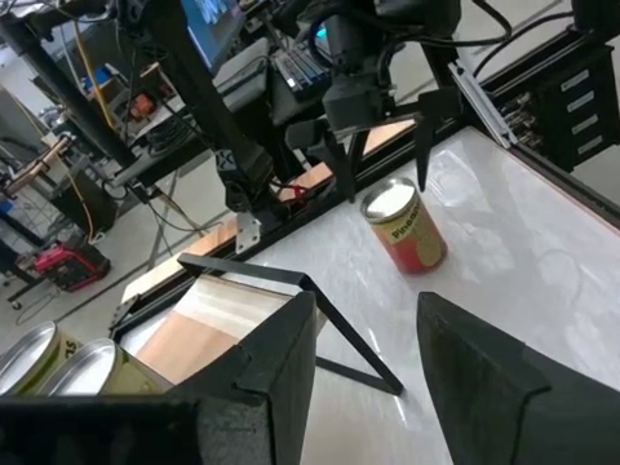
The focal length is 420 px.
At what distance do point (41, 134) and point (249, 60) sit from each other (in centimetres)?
456.1

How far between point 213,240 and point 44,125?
16.463ft

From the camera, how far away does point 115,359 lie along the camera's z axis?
23.7 centimetres

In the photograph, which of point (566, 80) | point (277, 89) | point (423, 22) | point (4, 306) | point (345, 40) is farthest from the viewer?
point (4, 306)

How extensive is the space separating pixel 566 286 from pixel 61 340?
0.430 metres

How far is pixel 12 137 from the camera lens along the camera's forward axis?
4.570 m

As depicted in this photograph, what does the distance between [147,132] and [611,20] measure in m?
1.002

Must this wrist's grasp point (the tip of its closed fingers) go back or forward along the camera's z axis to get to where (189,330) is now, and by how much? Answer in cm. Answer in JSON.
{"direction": "forward", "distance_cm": 29.1}

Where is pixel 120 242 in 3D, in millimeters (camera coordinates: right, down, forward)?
(-1716, 90, 3873)

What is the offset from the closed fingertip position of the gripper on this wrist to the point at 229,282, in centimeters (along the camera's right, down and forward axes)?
(-9.5, 3.0, 31.2)

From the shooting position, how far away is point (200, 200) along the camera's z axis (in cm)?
332.0

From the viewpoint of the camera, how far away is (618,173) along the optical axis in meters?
1.429

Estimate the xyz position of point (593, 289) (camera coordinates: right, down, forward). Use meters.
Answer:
(0.256, 0.052, 0.362)

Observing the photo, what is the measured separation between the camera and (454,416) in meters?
0.081

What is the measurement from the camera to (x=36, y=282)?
4.030 metres

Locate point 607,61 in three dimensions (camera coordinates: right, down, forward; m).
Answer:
(0.459, -0.264, 0.620)

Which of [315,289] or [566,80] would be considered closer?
[315,289]

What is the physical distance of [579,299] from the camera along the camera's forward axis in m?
0.364

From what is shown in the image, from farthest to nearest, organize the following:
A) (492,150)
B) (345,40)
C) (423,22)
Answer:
(492,150)
(345,40)
(423,22)

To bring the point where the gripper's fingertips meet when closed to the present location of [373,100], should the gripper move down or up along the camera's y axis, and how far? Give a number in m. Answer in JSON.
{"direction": "up", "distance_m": 0.141}

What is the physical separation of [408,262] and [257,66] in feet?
2.836

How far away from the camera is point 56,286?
3811 mm

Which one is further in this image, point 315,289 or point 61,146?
point 61,146

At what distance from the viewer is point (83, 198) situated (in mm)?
4202

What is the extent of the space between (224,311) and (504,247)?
0.306m

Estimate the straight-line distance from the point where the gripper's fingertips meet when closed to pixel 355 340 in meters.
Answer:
0.249

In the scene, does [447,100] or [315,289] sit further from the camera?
[447,100]
